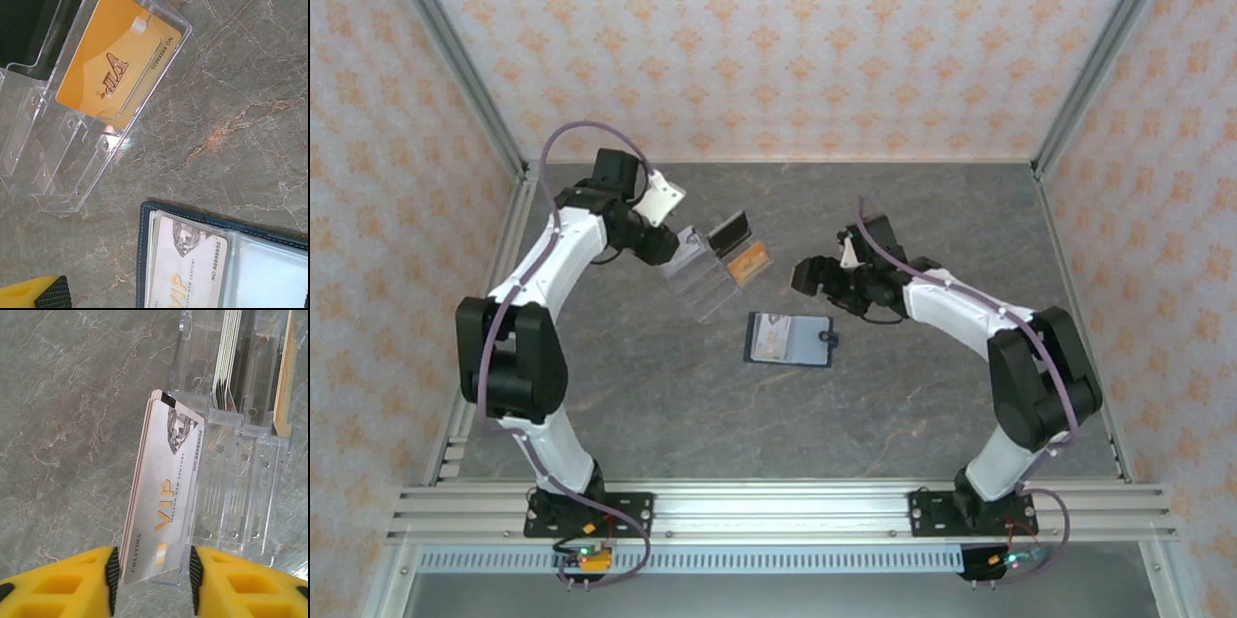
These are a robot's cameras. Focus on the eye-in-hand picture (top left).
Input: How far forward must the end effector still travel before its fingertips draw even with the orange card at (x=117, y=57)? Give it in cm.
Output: 14.9 cm
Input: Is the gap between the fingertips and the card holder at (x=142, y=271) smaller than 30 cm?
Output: yes
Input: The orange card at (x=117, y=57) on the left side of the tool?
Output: yes
